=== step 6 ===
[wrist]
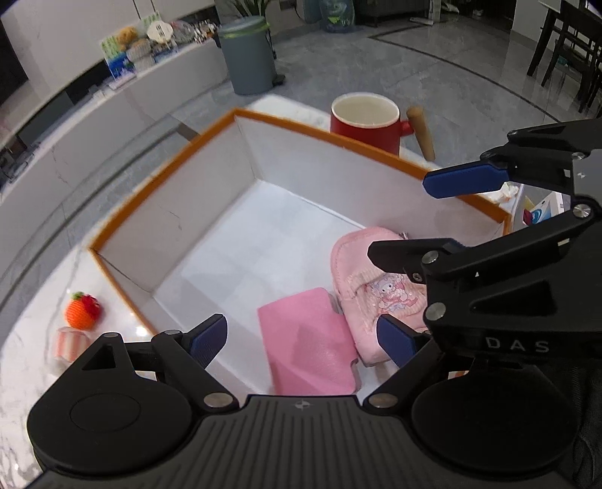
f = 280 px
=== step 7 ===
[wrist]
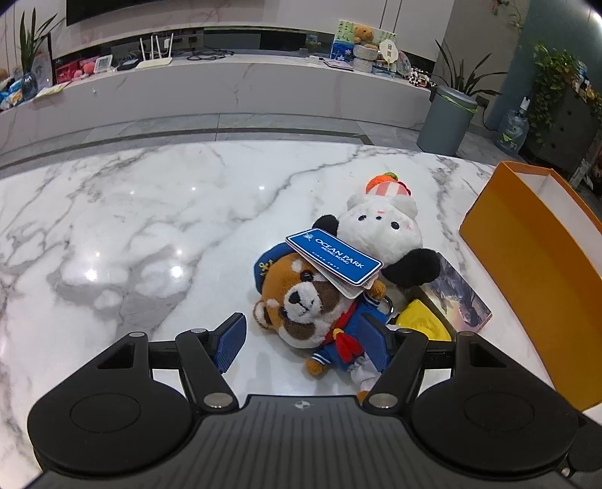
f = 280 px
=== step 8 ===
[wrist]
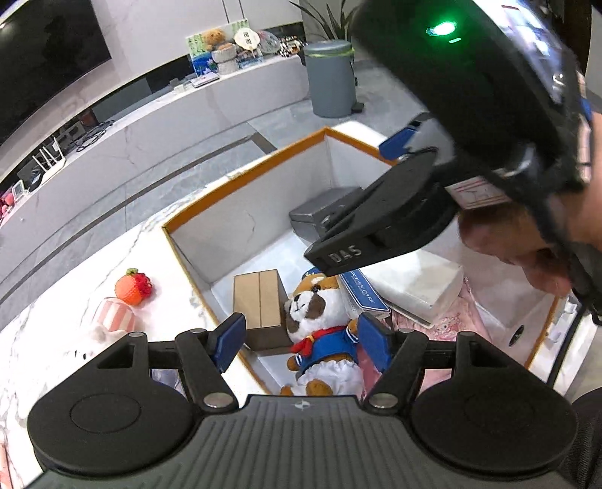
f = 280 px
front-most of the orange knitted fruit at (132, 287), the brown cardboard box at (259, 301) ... The brown cardboard box.
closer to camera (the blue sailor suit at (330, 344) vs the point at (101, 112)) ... The blue sailor suit at (330, 344).
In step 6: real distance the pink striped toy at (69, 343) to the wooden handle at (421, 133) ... 488mm.
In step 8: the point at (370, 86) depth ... 1606mm.
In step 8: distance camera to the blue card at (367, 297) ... 211mm.
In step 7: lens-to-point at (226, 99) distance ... 1293mm.
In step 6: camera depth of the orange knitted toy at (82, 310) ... 259mm.
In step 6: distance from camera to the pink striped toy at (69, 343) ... 213mm.
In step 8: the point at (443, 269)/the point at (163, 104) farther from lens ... The point at (163, 104).
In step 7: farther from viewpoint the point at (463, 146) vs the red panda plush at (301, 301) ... The point at (463, 146).
